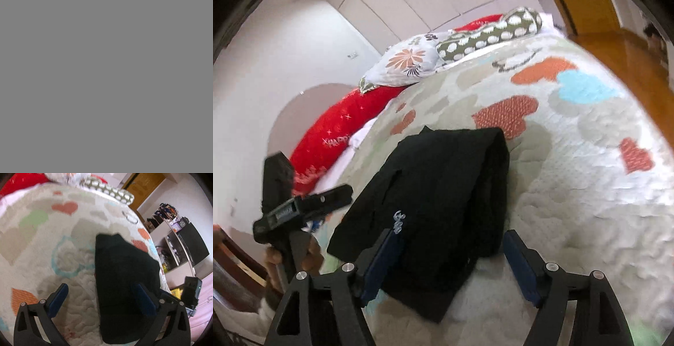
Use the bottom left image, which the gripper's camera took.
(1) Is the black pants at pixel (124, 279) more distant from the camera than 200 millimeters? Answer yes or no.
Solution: no
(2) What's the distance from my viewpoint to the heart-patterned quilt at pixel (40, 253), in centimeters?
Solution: Its depth is about 12.1 centimeters.
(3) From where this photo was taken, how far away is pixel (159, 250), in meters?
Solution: Close to 1.308 meters.
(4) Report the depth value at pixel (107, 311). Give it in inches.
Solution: The depth is 4.6 inches.
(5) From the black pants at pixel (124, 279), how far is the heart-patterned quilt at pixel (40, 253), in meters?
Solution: Roughly 0.163 meters.
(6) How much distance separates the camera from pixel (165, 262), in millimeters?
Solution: The camera is 1134 millimeters from pixel (165, 262).
